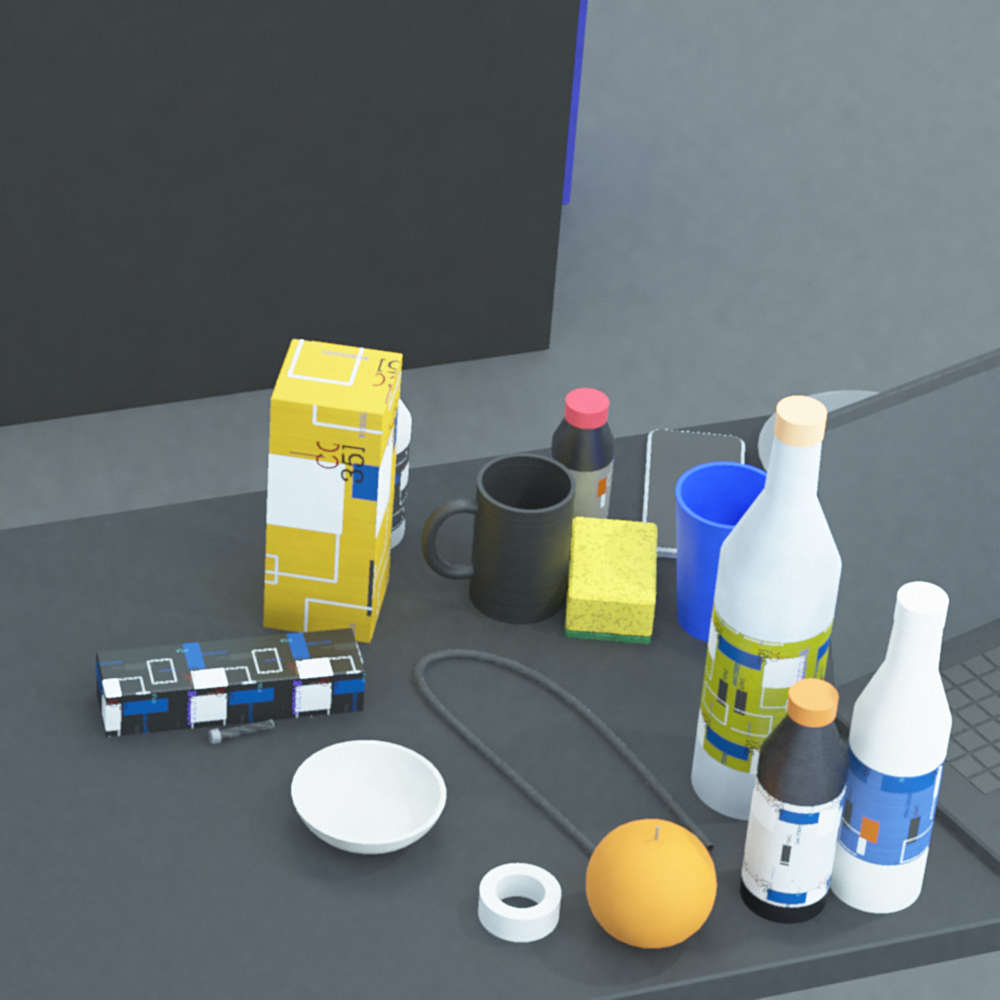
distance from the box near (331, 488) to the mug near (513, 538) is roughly 0.14 m
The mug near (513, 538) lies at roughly 2.44 m from the camera.
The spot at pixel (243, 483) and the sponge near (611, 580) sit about 1.72 m from each other.
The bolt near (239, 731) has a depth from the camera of 2.37 m.
